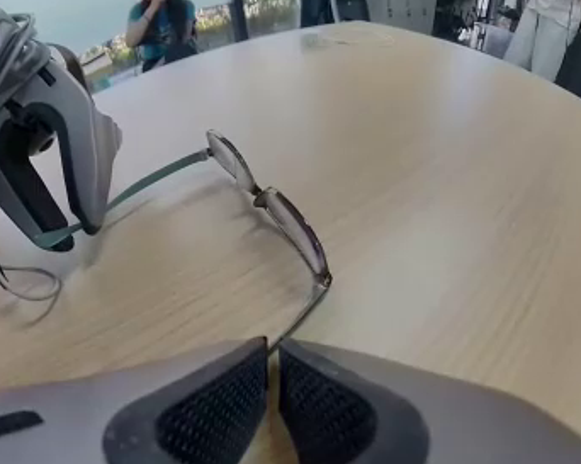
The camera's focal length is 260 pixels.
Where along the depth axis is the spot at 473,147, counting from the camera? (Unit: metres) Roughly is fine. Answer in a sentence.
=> The range from the camera to the spot at 473,147 is 0.22 m.
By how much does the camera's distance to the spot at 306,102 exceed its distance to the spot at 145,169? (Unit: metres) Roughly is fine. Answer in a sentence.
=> Subtracting the depth of the spot at 145,169 from that of the spot at 306,102 gives 0.06 m.
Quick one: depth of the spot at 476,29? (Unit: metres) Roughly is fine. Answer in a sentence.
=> The camera sees the spot at 476,29 at a depth of 2.26 m.
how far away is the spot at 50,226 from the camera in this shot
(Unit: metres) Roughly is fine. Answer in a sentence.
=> The spot at 50,226 is at a depth of 0.13 m.
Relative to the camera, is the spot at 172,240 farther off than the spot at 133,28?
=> No
